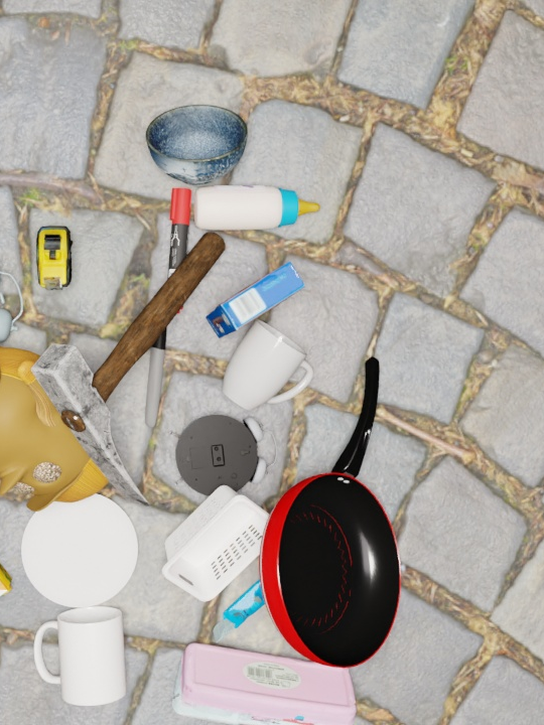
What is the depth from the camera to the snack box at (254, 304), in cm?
102.0
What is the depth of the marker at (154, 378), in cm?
108.3
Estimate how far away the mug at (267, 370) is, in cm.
107.0
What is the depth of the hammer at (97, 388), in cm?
102.8
